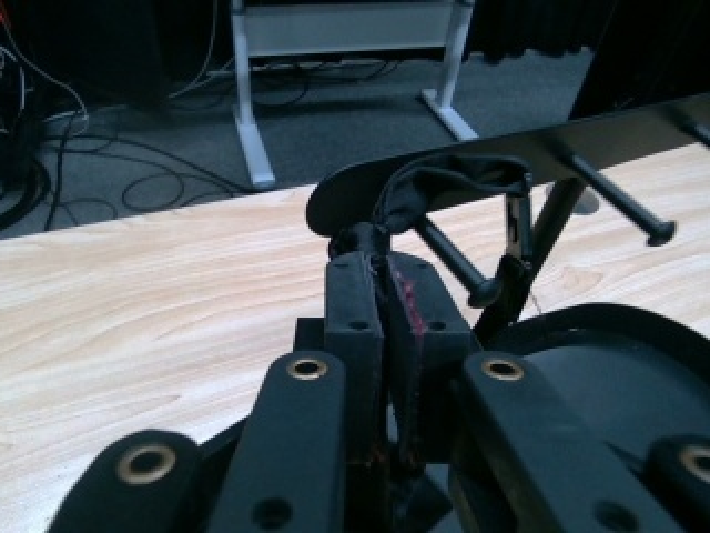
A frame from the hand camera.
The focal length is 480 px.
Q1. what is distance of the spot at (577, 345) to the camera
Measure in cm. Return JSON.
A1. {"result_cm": 33.7}

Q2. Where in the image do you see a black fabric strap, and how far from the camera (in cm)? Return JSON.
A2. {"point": [453, 176], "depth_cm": 12.3}

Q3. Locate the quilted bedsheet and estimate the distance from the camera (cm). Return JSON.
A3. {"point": null, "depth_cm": null}

